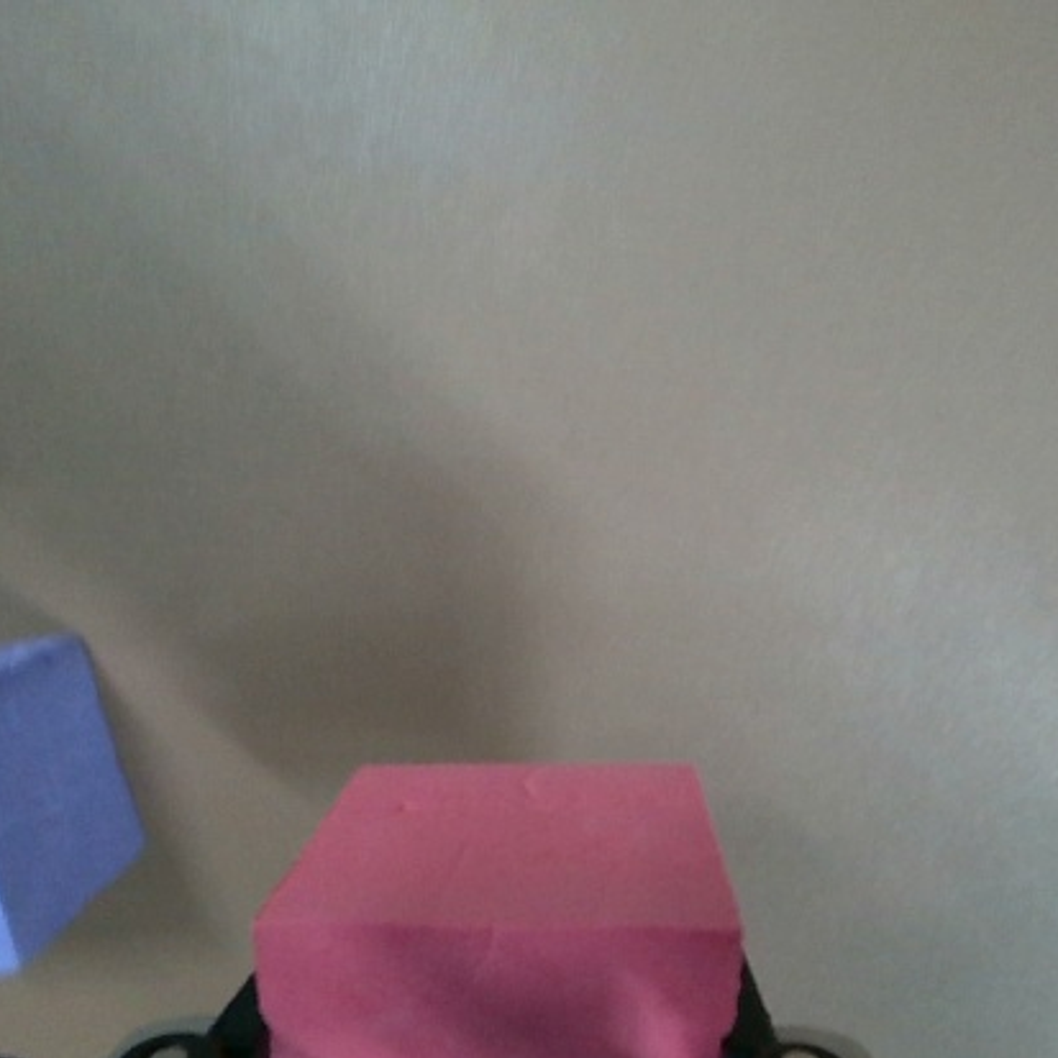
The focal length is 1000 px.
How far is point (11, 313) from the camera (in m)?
0.230
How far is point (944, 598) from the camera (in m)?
0.241
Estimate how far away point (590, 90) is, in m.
0.217
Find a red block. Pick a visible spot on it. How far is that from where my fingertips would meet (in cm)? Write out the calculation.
Where the fingertips would meet: at (511, 1001), depth: about 16.4 cm
Red block: at (500, 946), depth: about 11.7 cm
Forward = object depth - fingertip depth = 11.7 - 16.4 = -4.7 cm
Right of the fingertips: about 0.2 cm
Down from the fingertips: about -2.4 cm
Straight-line distance = sqrt(forward^2 + right^2 + down^2) = sqrt((-4.7)^2 + 0.2^2 + (-2.4)^2) = 5.3 cm
